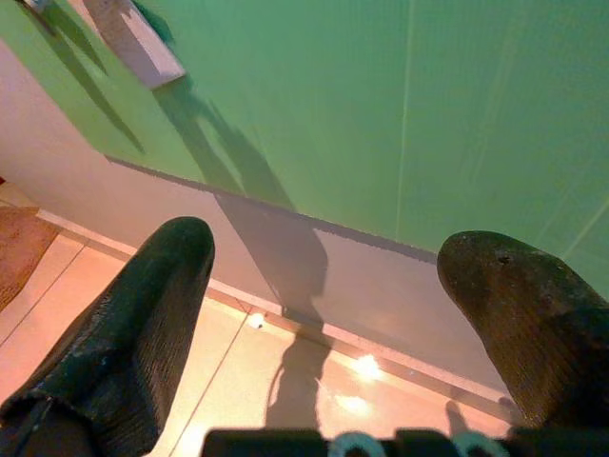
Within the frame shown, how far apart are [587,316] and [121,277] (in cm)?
8.0

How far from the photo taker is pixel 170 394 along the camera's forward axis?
0.076m

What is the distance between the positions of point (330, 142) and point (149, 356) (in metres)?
0.235

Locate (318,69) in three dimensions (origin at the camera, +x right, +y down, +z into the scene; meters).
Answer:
(0.011, -0.094, 0.232)

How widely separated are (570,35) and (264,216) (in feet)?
1.100

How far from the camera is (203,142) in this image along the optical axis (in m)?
0.362

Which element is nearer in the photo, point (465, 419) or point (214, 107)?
point (214, 107)

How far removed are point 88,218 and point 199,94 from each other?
2.298ft

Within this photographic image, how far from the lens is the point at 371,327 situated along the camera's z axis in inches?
24.49

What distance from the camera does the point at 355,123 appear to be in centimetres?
25.2

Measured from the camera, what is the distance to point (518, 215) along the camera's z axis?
251mm

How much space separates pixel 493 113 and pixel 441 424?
633 mm

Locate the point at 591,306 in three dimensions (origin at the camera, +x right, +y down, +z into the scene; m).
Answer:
(0.049, 0.014, 0.063)

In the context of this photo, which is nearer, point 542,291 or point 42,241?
point 542,291

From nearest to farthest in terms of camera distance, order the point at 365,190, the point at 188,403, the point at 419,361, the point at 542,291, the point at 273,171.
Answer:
1. the point at 542,291
2. the point at 365,190
3. the point at 273,171
4. the point at 419,361
5. the point at 188,403

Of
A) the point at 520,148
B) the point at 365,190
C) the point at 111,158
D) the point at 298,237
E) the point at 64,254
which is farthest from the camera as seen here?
the point at 64,254

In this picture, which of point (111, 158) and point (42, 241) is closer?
point (111, 158)

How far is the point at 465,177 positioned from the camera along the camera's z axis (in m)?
0.246

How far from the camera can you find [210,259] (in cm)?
9.9

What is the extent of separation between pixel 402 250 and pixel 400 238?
0.115ft

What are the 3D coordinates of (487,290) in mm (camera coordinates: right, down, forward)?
(40, 14, 81)

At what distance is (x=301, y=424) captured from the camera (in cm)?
71.5

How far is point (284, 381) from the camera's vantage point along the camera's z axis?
76.0cm
